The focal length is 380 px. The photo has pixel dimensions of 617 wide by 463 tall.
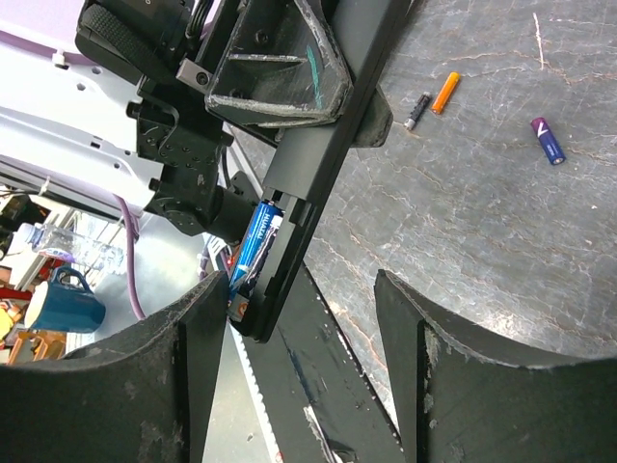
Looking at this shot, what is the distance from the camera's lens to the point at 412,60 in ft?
1.423

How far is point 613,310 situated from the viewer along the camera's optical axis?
0.774 feet

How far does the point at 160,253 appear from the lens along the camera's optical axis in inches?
26.51

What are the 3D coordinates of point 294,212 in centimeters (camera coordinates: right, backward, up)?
(-0.4, -13.6, 0.7)

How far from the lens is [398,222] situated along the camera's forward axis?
367 millimetres

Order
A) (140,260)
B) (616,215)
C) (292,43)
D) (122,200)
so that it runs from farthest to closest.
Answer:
1. (140,260)
2. (122,200)
3. (616,215)
4. (292,43)

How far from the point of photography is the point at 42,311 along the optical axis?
642mm

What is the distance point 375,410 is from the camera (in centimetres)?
31.3

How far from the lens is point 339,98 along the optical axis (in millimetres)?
121

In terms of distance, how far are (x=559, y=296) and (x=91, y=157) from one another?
40.9cm

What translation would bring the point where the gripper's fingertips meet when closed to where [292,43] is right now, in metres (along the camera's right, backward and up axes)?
(-0.004, -0.012, 0.099)

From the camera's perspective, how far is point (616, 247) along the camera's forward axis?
0.809 ft

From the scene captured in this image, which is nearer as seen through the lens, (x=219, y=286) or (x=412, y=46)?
(x=219, y=286)

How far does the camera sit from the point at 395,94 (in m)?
0.431

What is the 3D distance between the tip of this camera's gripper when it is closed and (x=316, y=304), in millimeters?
254

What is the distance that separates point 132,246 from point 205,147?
18.0 cm

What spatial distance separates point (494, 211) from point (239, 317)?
0.821 feet

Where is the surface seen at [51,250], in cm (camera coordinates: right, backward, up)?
(-45.9, -67.1, -3.3)

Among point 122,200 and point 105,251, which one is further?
point 105,251

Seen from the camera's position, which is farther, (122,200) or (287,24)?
(122,200)

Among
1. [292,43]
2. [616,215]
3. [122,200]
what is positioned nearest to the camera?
[292,43]

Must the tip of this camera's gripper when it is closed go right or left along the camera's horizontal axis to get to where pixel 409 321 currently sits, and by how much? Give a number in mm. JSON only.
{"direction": "right", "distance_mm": 29}

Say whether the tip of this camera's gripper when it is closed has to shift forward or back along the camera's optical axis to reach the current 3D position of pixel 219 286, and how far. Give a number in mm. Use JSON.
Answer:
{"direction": "back", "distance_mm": 19}

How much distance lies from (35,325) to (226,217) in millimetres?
451

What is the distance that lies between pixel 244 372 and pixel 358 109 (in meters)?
0.367

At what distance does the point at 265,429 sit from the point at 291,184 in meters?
0.324

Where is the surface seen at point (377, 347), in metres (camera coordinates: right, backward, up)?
(0.062, -0.333, -0.102)
